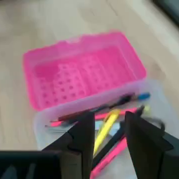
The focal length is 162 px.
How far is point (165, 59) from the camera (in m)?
0.326
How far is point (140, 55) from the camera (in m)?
0.329
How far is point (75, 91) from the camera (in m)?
0.293
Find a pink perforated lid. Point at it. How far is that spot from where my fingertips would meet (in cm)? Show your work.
Where the fingertips would meet: pixel (109, 117), depth ≈ 10.9 cm
Pink perforated lid: pixel (83, 74), depth ≈ 30.9 cm
Ahead = object depth - fingertip depth = 30.9 - 10.9 = 20.0 cm
Right of the fingertips ≈ -3.0 cm
Down from the fingertips ≈ -4.8 cm
Distance = √(ahead² + right² + down²) = √(20.0² + (-3.0)² + (-4.8)²) = 20.8 cm
